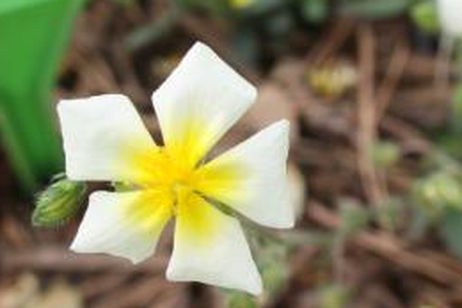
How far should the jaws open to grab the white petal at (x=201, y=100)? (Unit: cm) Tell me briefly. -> The breadth of the white petal at (x=201, y=100) is about 1.1 centimetres.
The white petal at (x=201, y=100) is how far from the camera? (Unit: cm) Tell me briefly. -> The white petal at (x=201, y=100) lies at roughly 24.0 centimetres from the camera.
